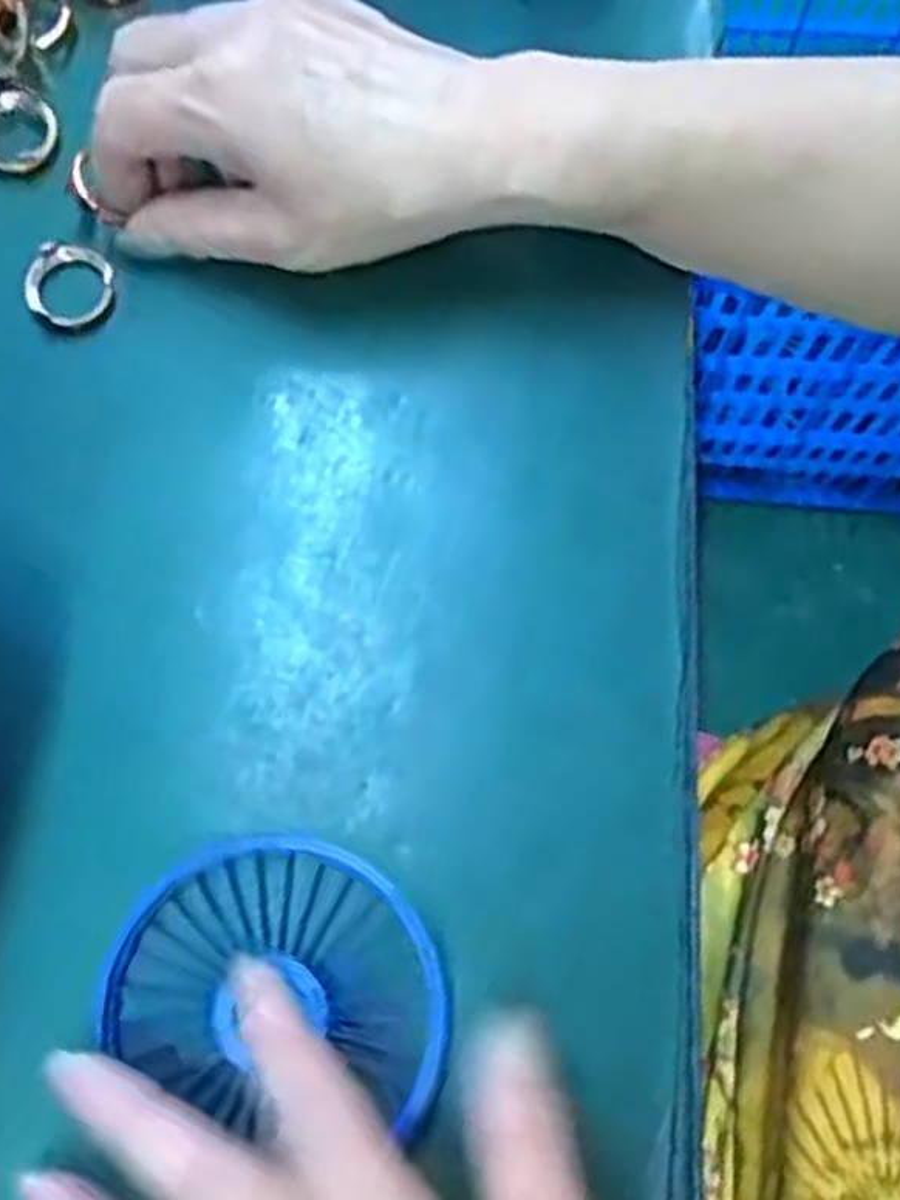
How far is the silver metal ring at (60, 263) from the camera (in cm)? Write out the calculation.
Opposite edges: (69, 243), (69, 335)
True size ≈ 2.9 cm
Size in pixels = 335 - 243 = 92 px
Focal length ≈ 1150 px
Distance from the camera = focal length * true size / size in pixels = 1150 * 2.9 / 92 = 36.2 cm
